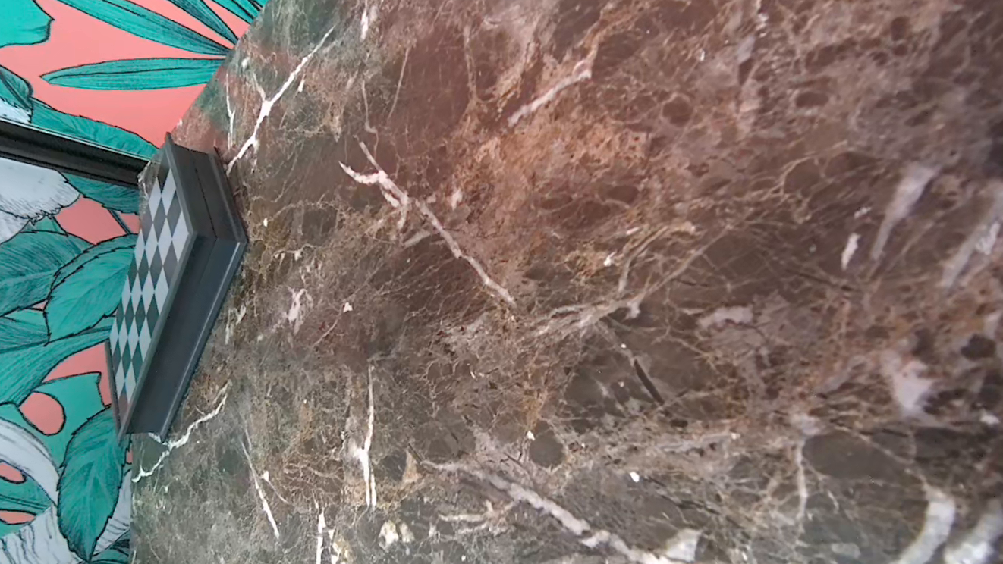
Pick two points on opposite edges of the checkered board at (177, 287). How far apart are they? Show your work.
True size ≈ 25.1 cm
Opposite edges: (148, 432), (204, 155)
Apparent size = √((204 - 148)² + (432 - 155)²) = 283 px
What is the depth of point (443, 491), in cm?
23.7
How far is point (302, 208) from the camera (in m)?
0.346
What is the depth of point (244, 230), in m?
0.408
